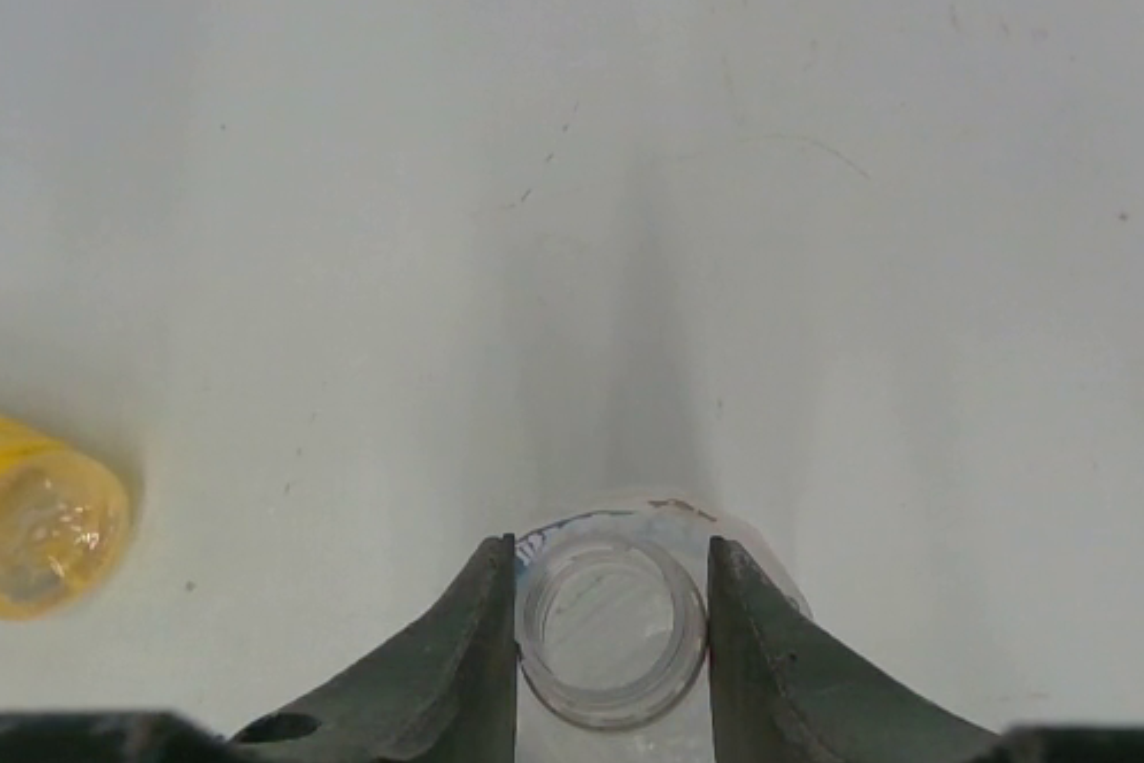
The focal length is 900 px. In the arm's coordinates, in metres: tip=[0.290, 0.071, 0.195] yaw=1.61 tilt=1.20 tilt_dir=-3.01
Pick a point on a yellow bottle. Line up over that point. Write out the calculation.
Yellow bottle: at (14, 522)
Spot straight below the gripper: (624, 566)
Gap right in the image ≈ -0.259 m
Gap up in the image ≈ 0.049 m
Image right, in the arm's axes = (cos(yaw), sin(yaw)) = (cos(1.61), sin(1.61)) = (-0.039, 0.999)
Image up, in the arm's axes = (-sin(yaw), cos(yaw)) = (-0.999, -0.039)
Move = gap right × image right + gap up × image up = -0.259 × (-0.039, 0.999) + 0.049 × (-0.999, -0.039) = (-0.039, -0.261) m
Target = tip + move = (0.290, 0.071) + (-0.039, -0.261) = (0.251, -0.190) m
Length of the move = √((-0.039)² + (-0.261)²) = 0.264 m
Lined up already (within 0.02 m)? 0.264 ≥ 0.02, so no
